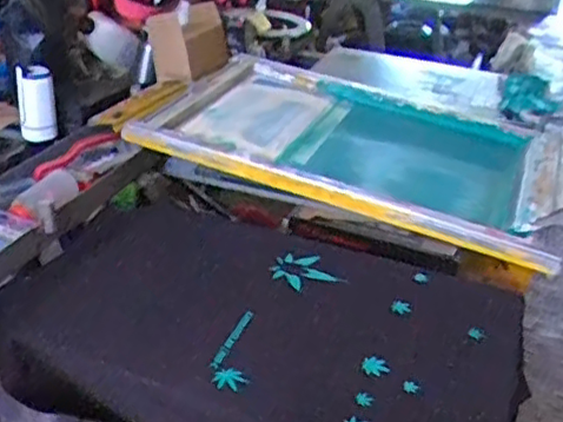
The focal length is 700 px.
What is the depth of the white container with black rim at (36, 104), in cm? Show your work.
Edges: (32, 65), (40, 143)
Real span ~ 15.0 cm
Apparent span = sqrt((40 - 32)**2 + (143 - 65)**2) = 78 px
Distance from the camera = focal length * real span / apparent span = 700 * 15.0 / 78 = 134.6 cm
